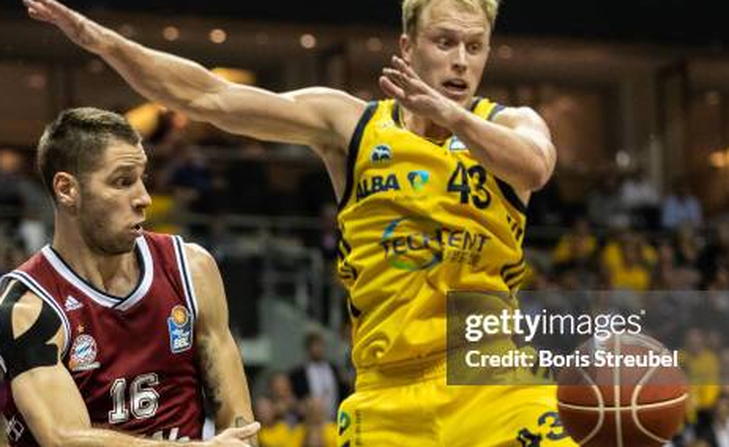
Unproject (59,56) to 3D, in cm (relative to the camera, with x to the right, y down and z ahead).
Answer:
(-410, -225, 2279)

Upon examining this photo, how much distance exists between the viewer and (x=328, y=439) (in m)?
13.2

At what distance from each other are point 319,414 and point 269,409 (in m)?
0.44

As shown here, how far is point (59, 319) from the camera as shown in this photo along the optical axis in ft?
17.6

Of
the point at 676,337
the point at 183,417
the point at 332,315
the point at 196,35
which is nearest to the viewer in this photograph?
the point at 183,417

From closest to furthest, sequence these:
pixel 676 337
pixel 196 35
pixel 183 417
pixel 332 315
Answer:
1. pixel 183 417
2. pixel 676 337
3. pixel 332 315
4. pixel 196 35

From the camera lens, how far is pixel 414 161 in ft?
20.1

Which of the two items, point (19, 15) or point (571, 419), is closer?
point (571, 419)

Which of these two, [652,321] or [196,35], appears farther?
[196,35]

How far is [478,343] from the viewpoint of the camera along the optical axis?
19.9 feet

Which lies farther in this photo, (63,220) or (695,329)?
(695,329)

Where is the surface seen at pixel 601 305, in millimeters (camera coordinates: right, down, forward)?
(2141, 740, 15281)

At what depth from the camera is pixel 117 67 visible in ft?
20.1

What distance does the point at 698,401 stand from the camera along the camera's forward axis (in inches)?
583

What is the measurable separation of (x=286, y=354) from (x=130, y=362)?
36.2 feet

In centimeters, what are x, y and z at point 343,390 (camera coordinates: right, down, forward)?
(-19, 145, 1472)

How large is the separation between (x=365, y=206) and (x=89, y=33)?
116 cm

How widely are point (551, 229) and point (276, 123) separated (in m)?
13.3

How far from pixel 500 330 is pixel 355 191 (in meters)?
0.73

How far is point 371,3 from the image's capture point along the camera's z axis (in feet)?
66.5

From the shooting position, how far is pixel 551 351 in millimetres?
6783

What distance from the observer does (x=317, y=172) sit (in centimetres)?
1986

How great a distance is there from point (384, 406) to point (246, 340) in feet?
34.0
